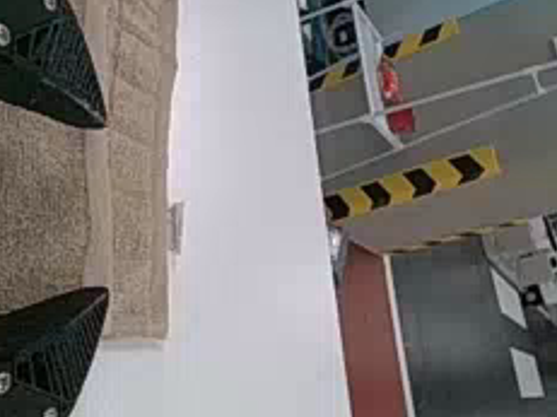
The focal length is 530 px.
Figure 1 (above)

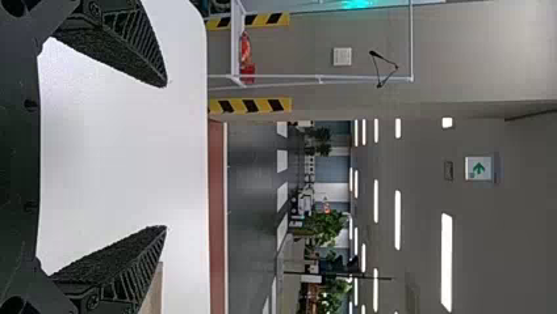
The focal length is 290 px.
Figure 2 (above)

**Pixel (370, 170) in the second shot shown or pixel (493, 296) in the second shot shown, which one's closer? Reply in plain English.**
Pixel (493, 296) in the second shot shown, by the look of it.

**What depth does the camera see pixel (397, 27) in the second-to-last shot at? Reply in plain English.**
Pixel (397, 27) in the second-to-last shot sits about 2.39 meters away.

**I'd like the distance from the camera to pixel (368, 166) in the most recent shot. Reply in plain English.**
Its depth is about 8.68 meters.

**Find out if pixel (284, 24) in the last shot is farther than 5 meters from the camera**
No

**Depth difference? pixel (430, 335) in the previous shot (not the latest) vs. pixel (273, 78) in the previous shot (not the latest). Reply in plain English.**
by 2.95 meters

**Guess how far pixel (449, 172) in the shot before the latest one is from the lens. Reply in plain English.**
Approximately 2.03 meters.

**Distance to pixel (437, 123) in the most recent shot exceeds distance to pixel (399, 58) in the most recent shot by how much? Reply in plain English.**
by 2.23 meters

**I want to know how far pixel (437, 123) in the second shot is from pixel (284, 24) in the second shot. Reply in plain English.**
I get 3.16 meters.

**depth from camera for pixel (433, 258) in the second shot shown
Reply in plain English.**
4.26 meters from the camera.

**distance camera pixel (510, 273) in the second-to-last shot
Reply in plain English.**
6.98 meters.

